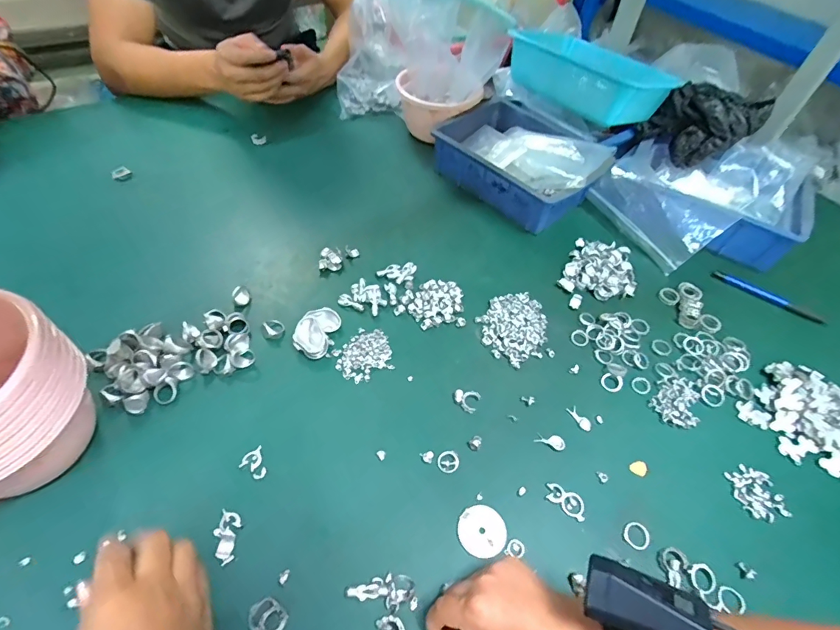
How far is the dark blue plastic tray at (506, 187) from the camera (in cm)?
70.6
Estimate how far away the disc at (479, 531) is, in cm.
39.4
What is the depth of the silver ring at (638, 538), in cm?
40.0
